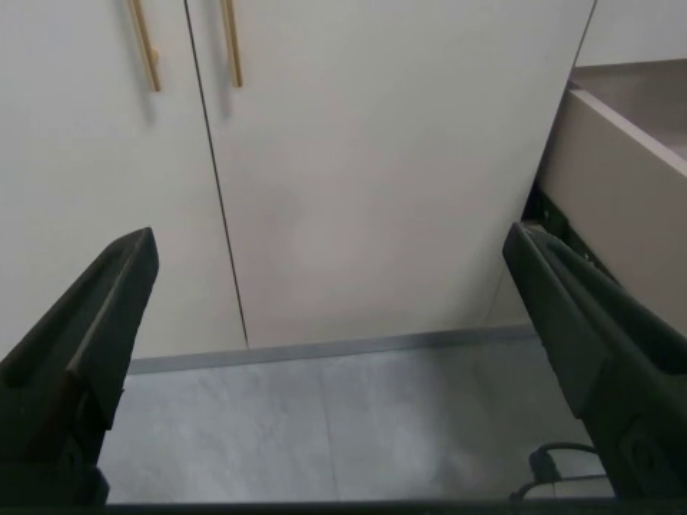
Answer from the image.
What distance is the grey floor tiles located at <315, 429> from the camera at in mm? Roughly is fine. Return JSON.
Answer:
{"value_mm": 829}
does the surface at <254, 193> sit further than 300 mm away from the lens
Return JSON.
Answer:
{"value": true}
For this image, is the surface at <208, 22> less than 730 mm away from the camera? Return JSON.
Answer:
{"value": true}
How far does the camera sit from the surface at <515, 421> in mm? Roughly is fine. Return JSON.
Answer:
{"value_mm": 857}
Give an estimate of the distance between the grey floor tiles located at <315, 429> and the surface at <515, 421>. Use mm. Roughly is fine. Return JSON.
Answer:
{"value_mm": 359}
